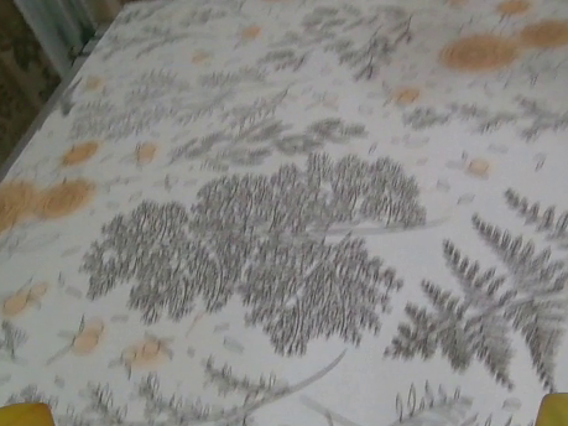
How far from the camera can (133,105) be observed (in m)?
0.318

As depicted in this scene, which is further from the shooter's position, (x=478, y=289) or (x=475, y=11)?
(x=475, y=11)

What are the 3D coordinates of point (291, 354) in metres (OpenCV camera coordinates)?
(0.003, 0.051, 0.170)

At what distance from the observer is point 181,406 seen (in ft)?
0.541

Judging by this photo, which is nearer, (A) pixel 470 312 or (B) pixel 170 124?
(A) pixel 470 312

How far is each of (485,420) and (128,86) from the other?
300mm

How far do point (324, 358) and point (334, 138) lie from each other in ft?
0.402

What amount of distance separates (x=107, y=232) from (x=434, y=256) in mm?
155

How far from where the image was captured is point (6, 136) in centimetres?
40.2

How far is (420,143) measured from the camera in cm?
23.4

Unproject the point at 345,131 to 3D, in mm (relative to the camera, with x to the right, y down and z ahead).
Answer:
(32, -41, 252)

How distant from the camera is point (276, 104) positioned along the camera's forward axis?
0.282m

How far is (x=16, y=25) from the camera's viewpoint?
0.425 m

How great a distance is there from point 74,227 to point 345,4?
0.241 meters

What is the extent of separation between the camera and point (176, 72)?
0.336m

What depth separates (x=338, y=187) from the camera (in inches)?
8.84

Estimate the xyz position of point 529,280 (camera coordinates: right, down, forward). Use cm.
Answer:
(8.8, 2.4, 17.1)

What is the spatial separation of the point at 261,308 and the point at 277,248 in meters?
0.031

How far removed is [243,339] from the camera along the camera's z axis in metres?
0.179

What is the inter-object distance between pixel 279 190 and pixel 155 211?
0.207 ft

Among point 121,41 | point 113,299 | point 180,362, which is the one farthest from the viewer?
point 121,41

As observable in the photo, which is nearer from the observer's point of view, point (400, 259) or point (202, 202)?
point (400, 259)

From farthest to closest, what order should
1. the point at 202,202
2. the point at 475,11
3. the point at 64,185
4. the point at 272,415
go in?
the point at 475,11 > the point at 64,185 > the point at 202,202 > the point at 272,415
